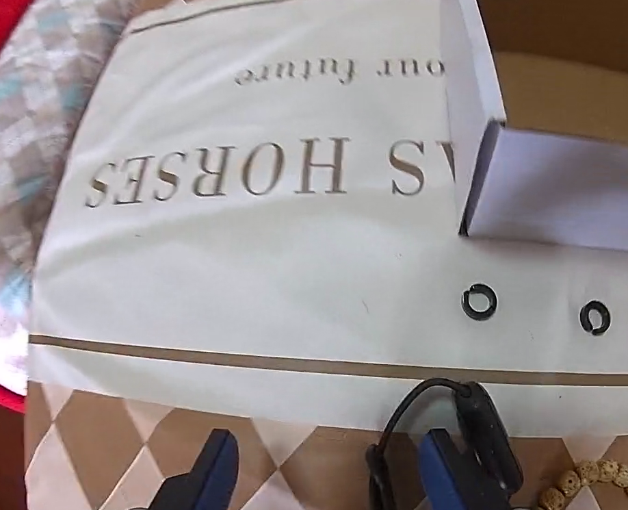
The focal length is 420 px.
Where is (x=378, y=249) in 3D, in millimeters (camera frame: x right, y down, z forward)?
(26, -2, 166)

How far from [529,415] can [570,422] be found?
1.8 centimetres

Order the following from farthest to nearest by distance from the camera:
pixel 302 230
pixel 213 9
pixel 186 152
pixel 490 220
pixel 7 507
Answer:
1. pixel 7 507
2. pixel 213 9
3. pixel 186 152
4. pixel 302 230
5. pixel 490 220

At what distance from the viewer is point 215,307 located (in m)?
0.171

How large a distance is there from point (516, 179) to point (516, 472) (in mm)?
92

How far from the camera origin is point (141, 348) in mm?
172

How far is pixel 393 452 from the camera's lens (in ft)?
0.452

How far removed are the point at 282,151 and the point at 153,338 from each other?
0.335 ft

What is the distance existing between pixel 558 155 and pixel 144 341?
0.173 m

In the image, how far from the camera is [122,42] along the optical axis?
0.265 metres

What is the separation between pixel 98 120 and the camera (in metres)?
0.235

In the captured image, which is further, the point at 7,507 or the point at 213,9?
the point at 7,507

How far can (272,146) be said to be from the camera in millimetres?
195

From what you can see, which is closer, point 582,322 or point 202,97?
point 582,322

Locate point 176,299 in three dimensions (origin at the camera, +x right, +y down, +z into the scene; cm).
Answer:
(-6.0, 1.8, 17.6)

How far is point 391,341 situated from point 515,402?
53 millimetres

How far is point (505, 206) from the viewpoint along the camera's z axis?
13.5 cm

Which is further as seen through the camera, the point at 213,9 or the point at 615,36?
the point at 213,9

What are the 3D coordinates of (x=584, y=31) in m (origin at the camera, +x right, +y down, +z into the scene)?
(0.138, -0.126, 0.166)

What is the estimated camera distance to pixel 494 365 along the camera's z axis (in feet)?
0.464

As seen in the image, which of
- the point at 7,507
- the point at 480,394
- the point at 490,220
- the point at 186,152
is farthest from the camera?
the point at 7,507

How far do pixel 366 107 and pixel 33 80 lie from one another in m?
0.289

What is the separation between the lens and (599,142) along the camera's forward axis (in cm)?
9.2
